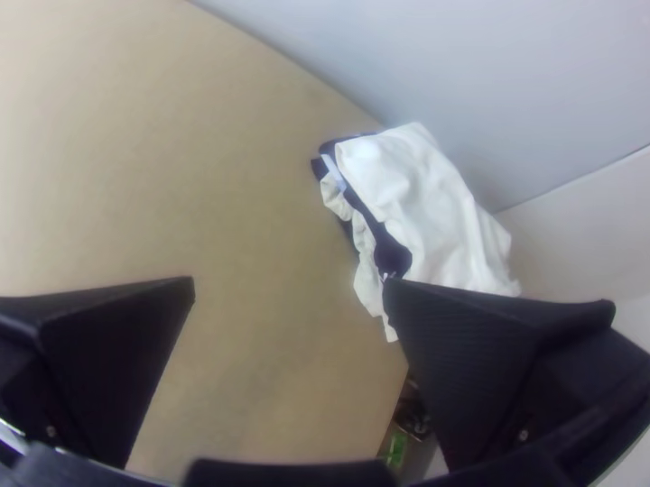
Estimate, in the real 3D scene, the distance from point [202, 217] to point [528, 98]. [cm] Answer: That's roughly 61.4 cm.
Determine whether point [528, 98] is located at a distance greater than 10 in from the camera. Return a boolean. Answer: True
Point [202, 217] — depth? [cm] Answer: 33.0 cm, roughly.
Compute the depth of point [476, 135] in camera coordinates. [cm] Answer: Around 59.6 cm.
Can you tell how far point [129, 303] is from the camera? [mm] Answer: Roughly 64 mm.
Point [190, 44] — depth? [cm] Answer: The camera is 35.6 cm from point [190, 44].
